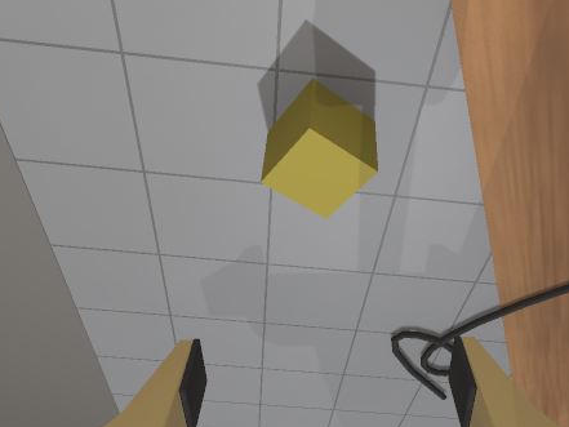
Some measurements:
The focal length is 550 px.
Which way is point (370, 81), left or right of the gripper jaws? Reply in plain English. Right, no doubt.
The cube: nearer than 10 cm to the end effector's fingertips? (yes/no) Yes
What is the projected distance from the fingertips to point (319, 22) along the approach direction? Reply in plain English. 9.3 cm along the approach axis.
